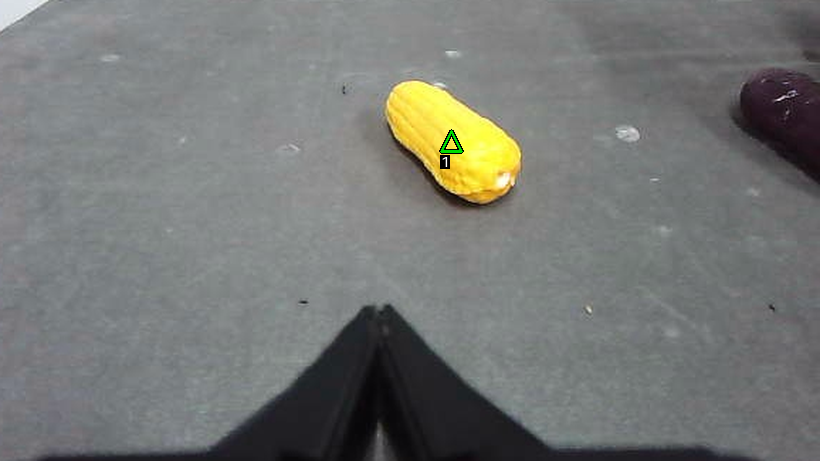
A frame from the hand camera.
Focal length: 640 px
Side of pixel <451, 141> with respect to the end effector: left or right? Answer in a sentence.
With the gripper as reference, pixel <451, 141> sits to the right.
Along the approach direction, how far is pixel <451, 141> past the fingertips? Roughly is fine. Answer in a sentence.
Pixel <451, 141> lies ahead of the gripper tips, along the gripper axis, by 25 centimetres.
